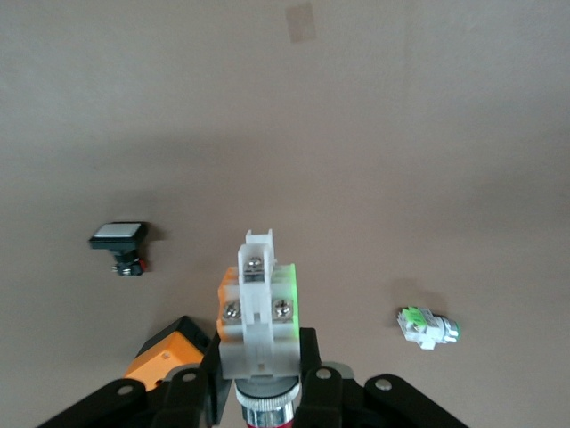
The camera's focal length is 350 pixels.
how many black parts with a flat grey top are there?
there's just one, over on the left.
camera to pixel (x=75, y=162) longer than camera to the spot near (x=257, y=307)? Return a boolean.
true
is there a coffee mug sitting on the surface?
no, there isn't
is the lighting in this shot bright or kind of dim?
kind of dim
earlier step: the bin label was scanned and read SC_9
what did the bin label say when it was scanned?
the bin label read SC_9.
